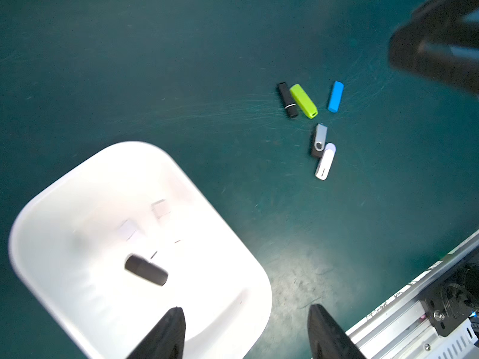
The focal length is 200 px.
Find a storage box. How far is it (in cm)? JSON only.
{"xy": [72, 217], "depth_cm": 22.8}
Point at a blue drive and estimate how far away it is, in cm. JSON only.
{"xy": [335, 96], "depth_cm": 34.4}
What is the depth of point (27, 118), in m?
0.251
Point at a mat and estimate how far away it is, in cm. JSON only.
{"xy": [150, 78], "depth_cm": 28.9}
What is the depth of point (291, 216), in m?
0.303
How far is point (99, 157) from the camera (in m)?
0.202
